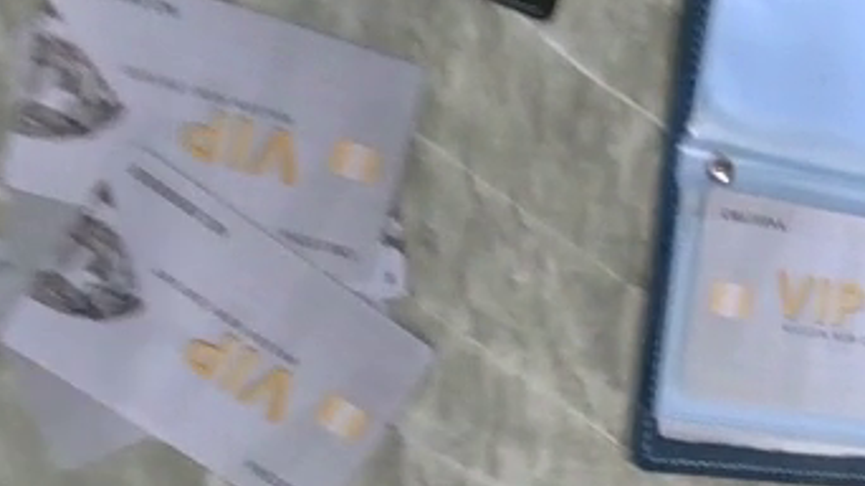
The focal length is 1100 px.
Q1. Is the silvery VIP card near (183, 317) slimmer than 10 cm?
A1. yes

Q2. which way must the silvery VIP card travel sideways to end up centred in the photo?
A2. right

